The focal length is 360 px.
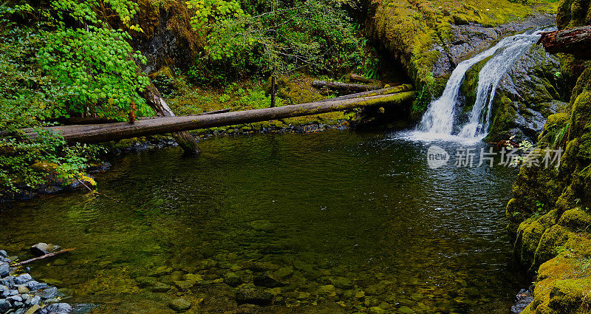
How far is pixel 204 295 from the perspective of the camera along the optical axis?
3914mm

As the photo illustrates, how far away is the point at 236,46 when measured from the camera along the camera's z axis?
16.1 meters

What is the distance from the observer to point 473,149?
10.1 metres

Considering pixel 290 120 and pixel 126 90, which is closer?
pixel 126 90

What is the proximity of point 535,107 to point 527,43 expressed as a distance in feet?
10.0

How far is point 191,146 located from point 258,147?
2.19m

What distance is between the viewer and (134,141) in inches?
488

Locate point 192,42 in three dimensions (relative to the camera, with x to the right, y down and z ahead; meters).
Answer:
(-5.02, -5.58, 17.42)

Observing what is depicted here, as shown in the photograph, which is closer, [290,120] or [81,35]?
[81,35]

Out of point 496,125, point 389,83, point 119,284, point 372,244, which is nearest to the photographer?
point 119,284

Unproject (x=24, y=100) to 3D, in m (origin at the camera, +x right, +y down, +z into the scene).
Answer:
(-4.29, -0.89, 5.67)

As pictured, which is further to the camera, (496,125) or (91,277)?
(496,125)

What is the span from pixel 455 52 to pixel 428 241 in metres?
11.8

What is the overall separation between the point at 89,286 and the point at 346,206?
4062 millimetres

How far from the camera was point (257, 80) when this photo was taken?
18.6m

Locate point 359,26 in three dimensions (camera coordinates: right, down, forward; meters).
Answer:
(3.54, -7.20, 19.81)

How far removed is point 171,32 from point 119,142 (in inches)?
276

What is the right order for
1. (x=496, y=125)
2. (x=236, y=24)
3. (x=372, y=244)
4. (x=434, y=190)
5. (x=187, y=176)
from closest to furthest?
(x=372, y=244) → (x=434, y=190) → (x=187, y=176) → (x=496, y=125) → (x=236, y=24)

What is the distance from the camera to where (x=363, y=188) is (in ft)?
24.0

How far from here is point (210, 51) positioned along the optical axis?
50.8 ft

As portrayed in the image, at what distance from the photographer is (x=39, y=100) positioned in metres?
6.05

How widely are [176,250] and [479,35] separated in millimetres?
15021

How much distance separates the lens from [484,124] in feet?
38.1
